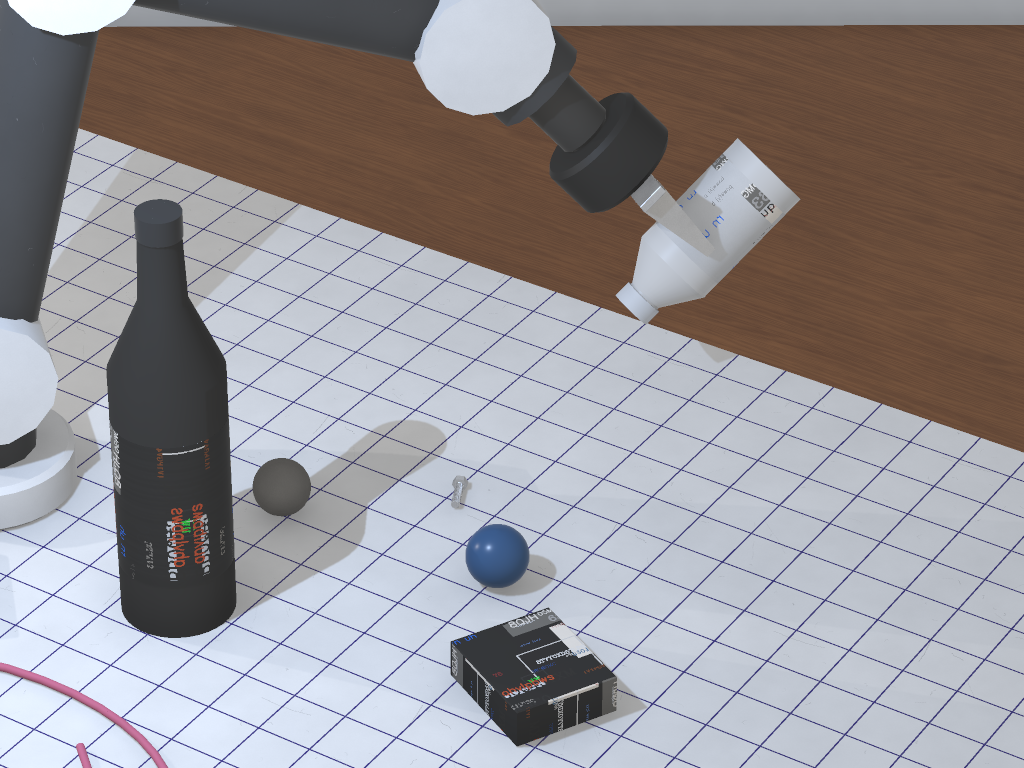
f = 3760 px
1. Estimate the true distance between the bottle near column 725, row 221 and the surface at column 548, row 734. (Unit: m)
0.43 m
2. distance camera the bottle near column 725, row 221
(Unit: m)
2.61 m
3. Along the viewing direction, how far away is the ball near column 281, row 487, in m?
2.54 m
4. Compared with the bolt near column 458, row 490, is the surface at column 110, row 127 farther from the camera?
yes
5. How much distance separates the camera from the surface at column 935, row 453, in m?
2.63 m
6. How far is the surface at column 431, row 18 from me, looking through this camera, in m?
2.51 m
